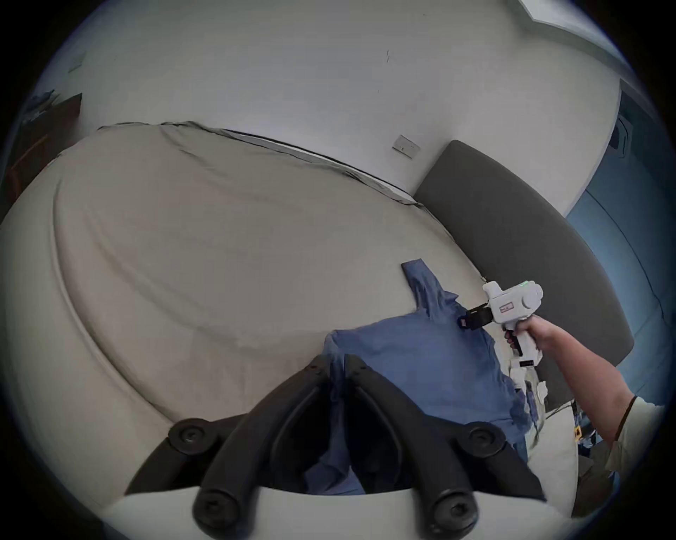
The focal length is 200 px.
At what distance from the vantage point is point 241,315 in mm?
236

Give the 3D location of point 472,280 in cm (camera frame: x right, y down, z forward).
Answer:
(55.0, 3.9, 70.3)

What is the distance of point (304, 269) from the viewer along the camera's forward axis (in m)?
0.343

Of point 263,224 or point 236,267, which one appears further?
point 263,224

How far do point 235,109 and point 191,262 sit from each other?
2.841 feet

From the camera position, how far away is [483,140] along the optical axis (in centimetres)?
82.2

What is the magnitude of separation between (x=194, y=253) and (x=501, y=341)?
0.841m

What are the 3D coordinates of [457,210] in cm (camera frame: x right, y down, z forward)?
(66.4, -33.8, 95.4)

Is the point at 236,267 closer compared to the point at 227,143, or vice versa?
the point at 236,267

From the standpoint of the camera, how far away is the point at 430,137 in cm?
95.3

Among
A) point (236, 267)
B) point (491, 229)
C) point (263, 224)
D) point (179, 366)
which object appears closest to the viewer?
point (179, 366)

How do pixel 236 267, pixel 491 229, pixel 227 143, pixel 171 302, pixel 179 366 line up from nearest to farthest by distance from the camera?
pixel 179 366, pixel 171 302, pixel 236 267, pixel 227 143, pixel 491 229

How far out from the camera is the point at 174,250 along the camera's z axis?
0.238 meters

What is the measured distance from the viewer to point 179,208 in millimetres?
292

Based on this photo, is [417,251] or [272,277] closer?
[272,277]

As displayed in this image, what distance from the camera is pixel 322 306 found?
308mm

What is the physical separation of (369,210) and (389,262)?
258 millimetres

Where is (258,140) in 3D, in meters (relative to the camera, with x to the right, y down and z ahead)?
(-0.348, -0.571, 0.710)

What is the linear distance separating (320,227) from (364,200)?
33.6 cm

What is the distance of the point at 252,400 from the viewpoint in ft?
0.572

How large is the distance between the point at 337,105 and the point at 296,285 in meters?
0.934

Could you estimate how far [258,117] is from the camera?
0.708m

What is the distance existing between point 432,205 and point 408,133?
0.462 meters
